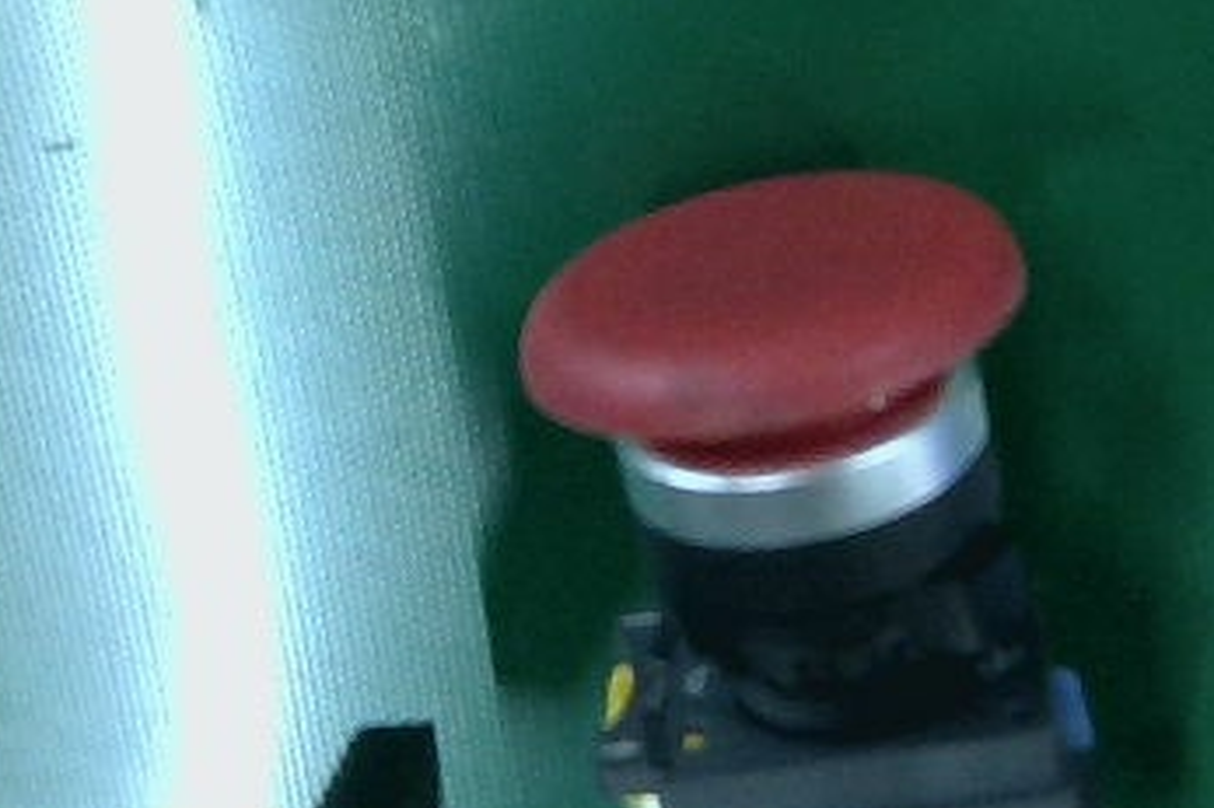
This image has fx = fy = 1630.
Question: How long is the red-capped button at (767,320) please?
Answer: Roughly 0.041 m at its longest.

Question: how far away is the red-capped button at (767,320) from the camera in this shot
Answer: Roughly 0.126 m from the viewpoint.

